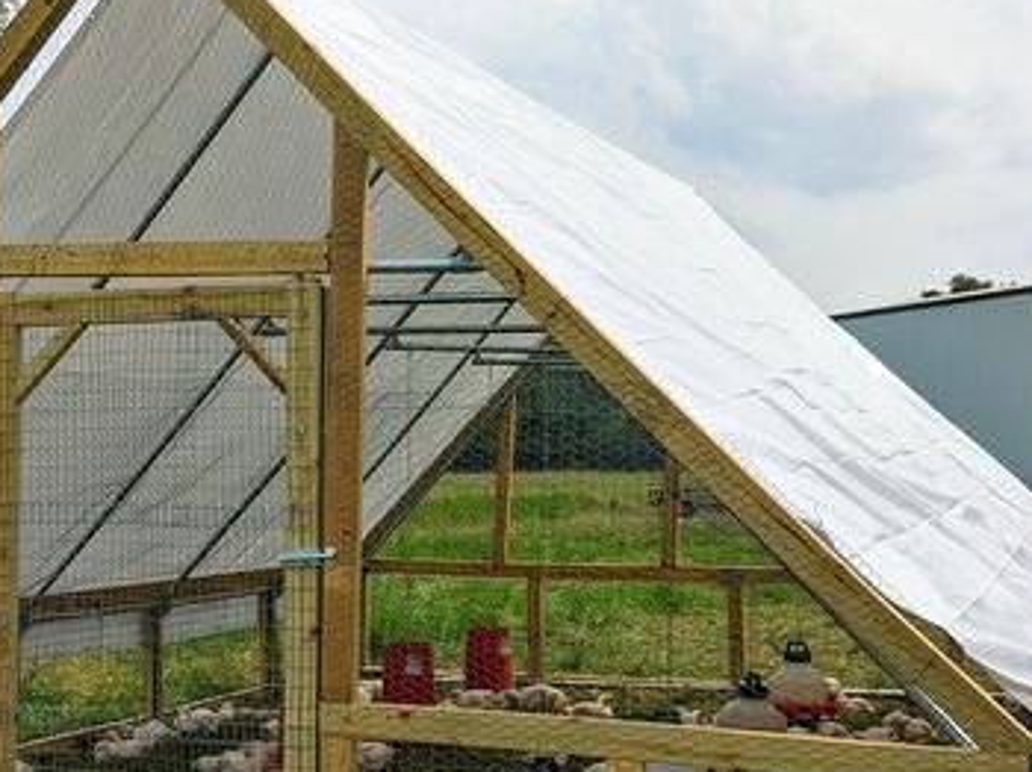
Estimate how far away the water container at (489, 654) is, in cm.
769.1
